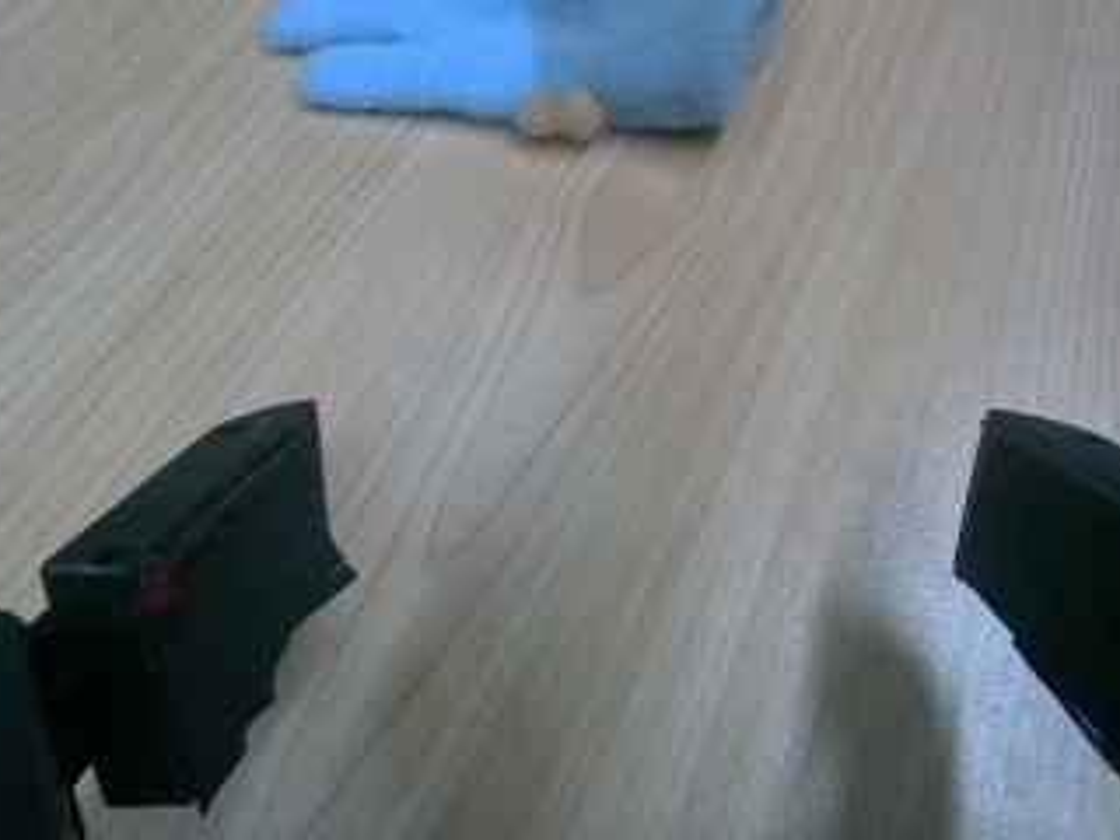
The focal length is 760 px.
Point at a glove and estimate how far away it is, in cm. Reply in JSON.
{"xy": [565, 68], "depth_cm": 16.6}
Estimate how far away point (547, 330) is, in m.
0.14
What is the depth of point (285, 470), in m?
0.09
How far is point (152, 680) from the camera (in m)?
0.06
